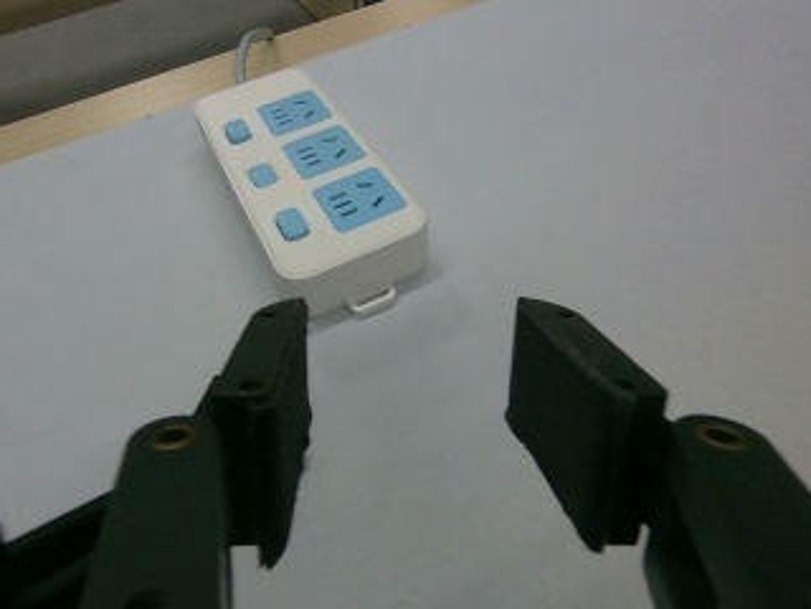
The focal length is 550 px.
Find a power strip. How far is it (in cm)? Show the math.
Position in the image: (335, 216)
Edge pixels: (249, 225), (381, 160)
Span in the image = sqrt((381 - 249)^2 + (225 - 160)^2) = 147 px
Actual span: about 7.1 cm
Distance from the camera = focal length * actual span / span in the image = 550 * 7.1 / 147 = 26.6 cm
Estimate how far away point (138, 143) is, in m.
0.351
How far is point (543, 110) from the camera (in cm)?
33.2
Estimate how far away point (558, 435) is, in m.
0.088
